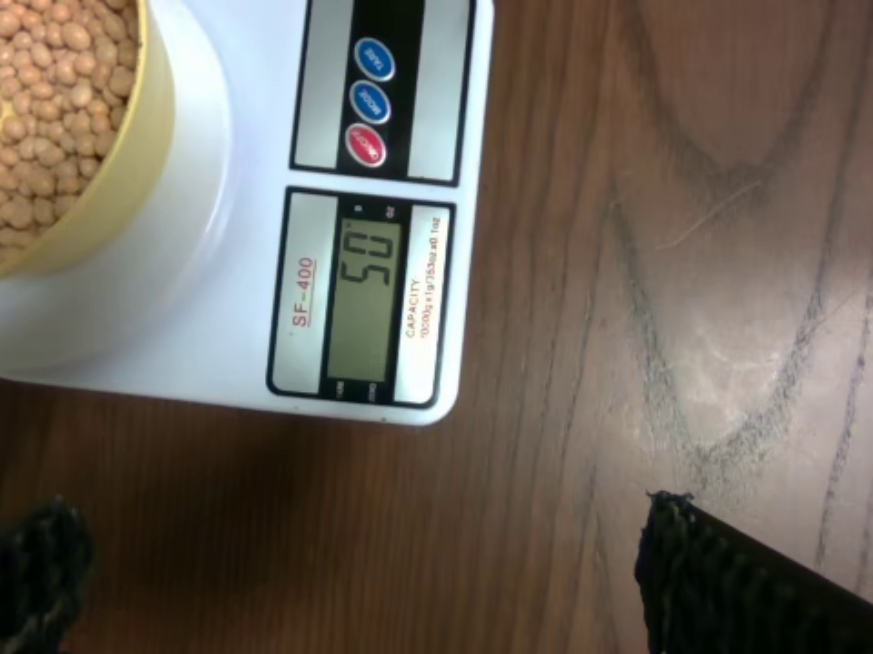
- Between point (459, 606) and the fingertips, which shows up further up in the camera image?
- the fingertips
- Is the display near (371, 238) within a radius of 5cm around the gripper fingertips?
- nope
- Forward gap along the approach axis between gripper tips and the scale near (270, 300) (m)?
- 0.11m
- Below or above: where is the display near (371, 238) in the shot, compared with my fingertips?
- above
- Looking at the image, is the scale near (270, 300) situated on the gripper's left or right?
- left
